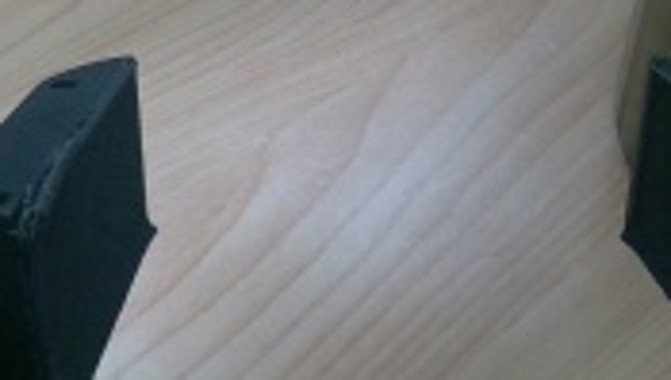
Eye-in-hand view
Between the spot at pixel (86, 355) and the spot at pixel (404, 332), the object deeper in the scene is the spot at pixel (404, 332).
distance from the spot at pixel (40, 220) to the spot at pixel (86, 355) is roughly 1.9 cm
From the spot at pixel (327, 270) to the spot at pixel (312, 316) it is 1.4 cm.
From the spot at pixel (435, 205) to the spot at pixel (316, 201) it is 3.2 cm.
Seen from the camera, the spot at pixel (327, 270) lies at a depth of 21.3 cm.
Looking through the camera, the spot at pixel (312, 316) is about 20.5 cm away.
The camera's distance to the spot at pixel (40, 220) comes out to 7.3 cm.
